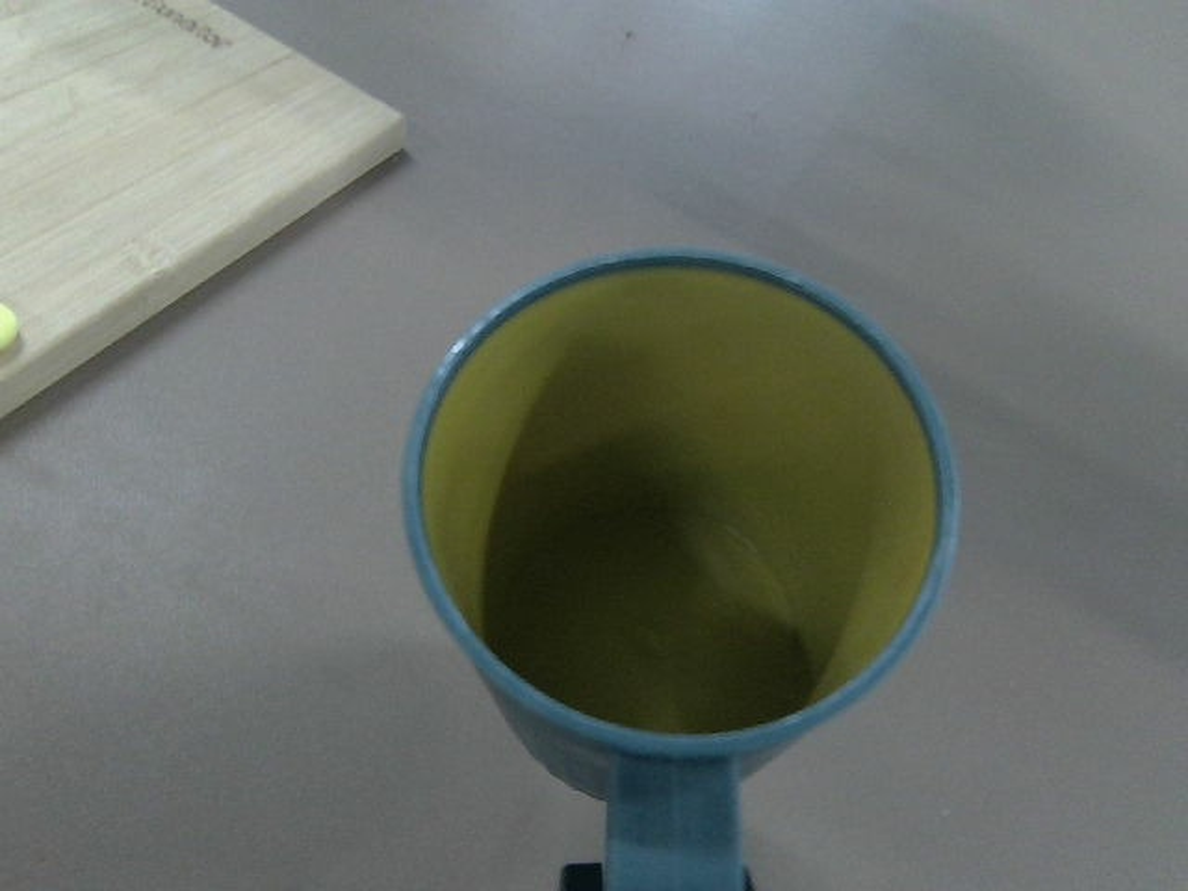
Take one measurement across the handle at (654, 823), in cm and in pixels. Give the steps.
Physical span ≈ 1.5 cm
Opposite edges: (607, 823), (737, 823)
Span in pixels = 737 - 607 = 130 px
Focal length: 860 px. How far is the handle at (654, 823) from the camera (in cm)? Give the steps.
Depth = focal length · physical span / span in pixels = 860 · 1.5 / 130 = 9.9 cm
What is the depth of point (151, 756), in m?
0.23
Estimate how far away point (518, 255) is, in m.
0.39
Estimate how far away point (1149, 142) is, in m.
0.66
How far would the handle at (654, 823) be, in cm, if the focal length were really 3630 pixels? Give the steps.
Depth = focal length · physical span / span in pixels = 3630 · 1.5 / 130 = 41.9 cm
